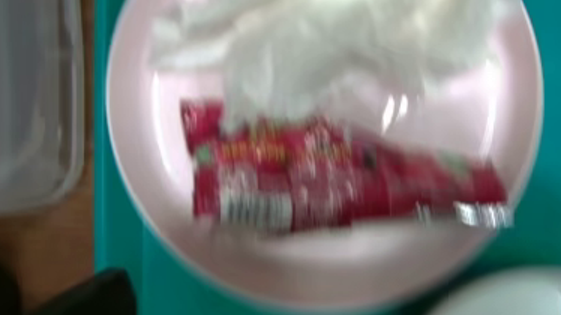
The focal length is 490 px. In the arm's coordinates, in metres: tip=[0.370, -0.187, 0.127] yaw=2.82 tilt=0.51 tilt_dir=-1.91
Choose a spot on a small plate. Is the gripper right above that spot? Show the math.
Small plate: pixel (350, 270)
Spot straight below the gripper: (348, 217)
Offset right in the picture ≈ 0.001 m
Offset up in the picture ≈ -0.026 m
Picture right, in the arm's axes = (cos(yaw), sin(yaw)) = (cos(2.82), sin(2.82)) = (-0.949, 0.316)
Picture up, in the arm's axes = (-sin(yaw), cos(yaw)) = (-0.316, -0.949)
Move = offset right · picture right + offset up · picture up = 0.001 · (-0.949, 0.316) + (-0.026) · (-0.316, -0.949) = (0.007, 0.025) m
Goal = tip + move = (0.370, -0.187) + (0.007, 0.025) = (0.377, -0.162) m
Distance to move = √(0.007² + 0.025²) = 0.026 m
Lined up (within 0.02 m)? 0.026 ≥ 0.02, so no
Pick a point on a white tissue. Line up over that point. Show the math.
White tissue: pixel (380, 9)
Spot straight below the gripper: (348, 217)
Offset right in the picture ≈ 0.013 m
Offset up in the picture ≈ 0.093 m
Picture right, in the arm's axes = (cos(yaw), sin(yaw)) = (cos(2.82), sin(2.82)) = (-0.949, 0.316)
Picture up, in the arm's axes = (-sin(yaw), cos(yaw)) = (-0.316, -0.949)
Move = offset right · picture right + offset up · picture up = 0.013 · (-0.949, 0.316) + 0.093 · (-0.316, -0.949) = (-0.042, -0.084) m
Goal = tip + move = (0.370, -0.187) + (-0.042, -0.084) = (0.328, -0.271) m
Distance to move = √((-0.042)² + (-0.084)²) = 0.094 m
Lined up before moving (within 0.02 m)? 0.094 ≥ 0.02, so no
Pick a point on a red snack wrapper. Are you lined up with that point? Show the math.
Red snack wrapper: pixel (303, 176)
Spot straight below the gripper: (348, 217)
Offset right in the picture ≈ -0.019 m
Offset up in the picture ≈ 0.017 m
Picture right, in the arm's axes = (cos(yaw), sin(yaw)) = (cos(2.82), sin(2.82)) = (-0.949, 0.316)
Picture up, in the arm's axes = (-sin(yaw), cos(yaw)) = (-0.316, -0.949)
Move = offset right · picture right + offset up · picture up = -0.019 · (-0.949, 0.316) + 0.017 · (-0.316, -0.949) = (0.013, -0.022) m
Goal = tip + move = (0.370, -0.187) + (0.013, -0.022) = (0.383, -0.209) m
Distance to move = √(0.013² + (-0.022)²) = 0.026 m
Lined up (within 0.02 m)? 0.026 ≥ 0.02, so no
